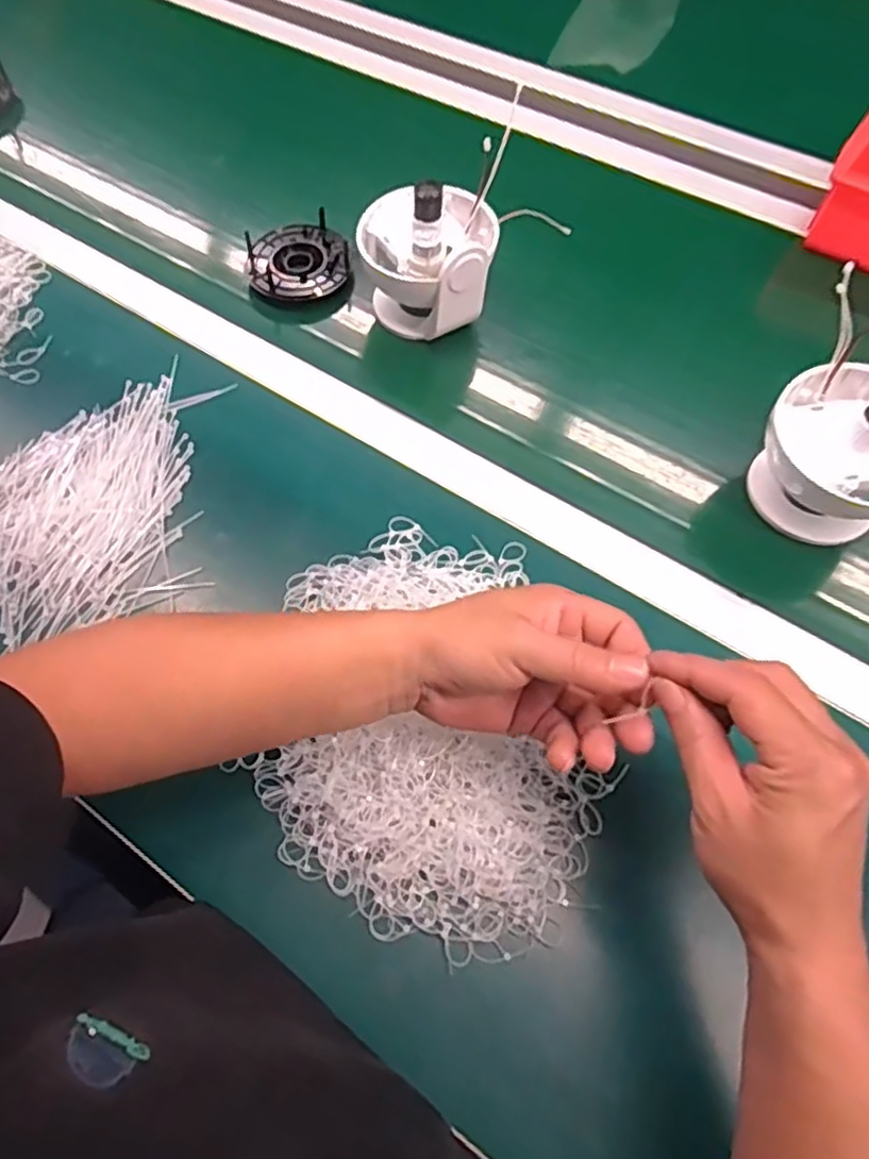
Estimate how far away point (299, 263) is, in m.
0.670
